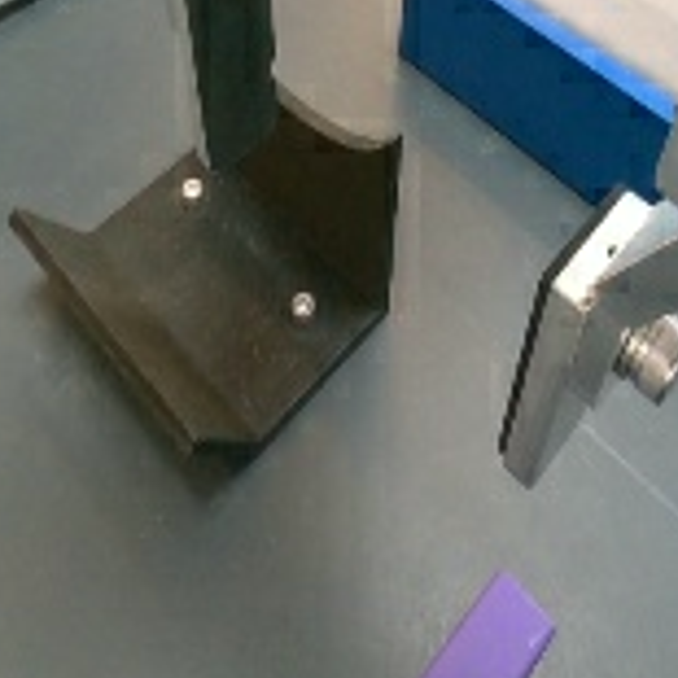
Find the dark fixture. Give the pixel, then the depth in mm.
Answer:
(220, 277), 304 mm

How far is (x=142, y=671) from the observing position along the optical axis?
230 millimetres

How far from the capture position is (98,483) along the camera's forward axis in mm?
264

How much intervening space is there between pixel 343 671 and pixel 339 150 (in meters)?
0.14

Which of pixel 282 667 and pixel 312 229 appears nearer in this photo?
pixel 282 667

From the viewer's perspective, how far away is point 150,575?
0.25 meters

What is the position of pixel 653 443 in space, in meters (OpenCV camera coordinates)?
(0.128, 0.032, 0.275)

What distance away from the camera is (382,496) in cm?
26.3

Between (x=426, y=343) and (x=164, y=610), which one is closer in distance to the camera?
(x=164, y=610)

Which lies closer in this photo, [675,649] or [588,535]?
[675,649]

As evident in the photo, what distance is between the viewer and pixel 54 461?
0.880ft

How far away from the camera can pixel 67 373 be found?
0.29 m

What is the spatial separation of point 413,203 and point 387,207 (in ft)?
0.26

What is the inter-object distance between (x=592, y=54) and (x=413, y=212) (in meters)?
0.10

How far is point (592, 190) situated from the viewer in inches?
13.14

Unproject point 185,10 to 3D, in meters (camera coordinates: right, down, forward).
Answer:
(-0.033, -0.053, 0.152)

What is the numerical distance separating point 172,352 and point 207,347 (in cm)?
1.6

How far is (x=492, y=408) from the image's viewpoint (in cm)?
28.3
